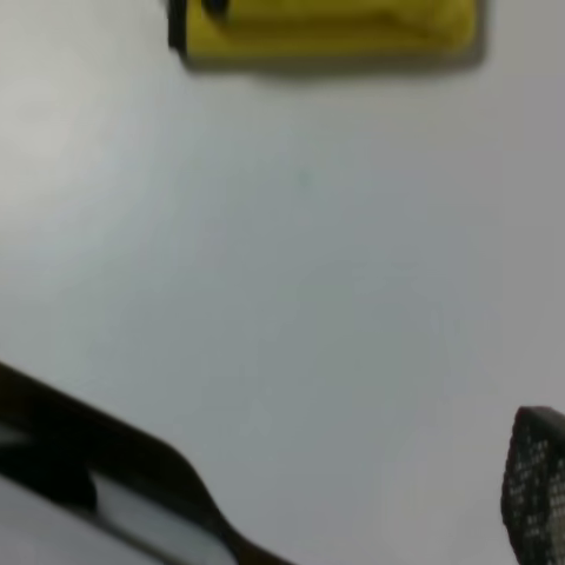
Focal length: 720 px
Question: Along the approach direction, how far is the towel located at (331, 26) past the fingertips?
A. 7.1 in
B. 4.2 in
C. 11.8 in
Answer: C

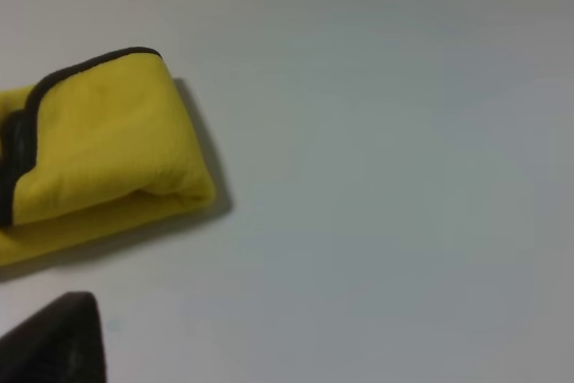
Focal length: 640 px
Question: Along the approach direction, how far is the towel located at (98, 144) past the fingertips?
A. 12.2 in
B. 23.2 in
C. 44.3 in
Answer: A

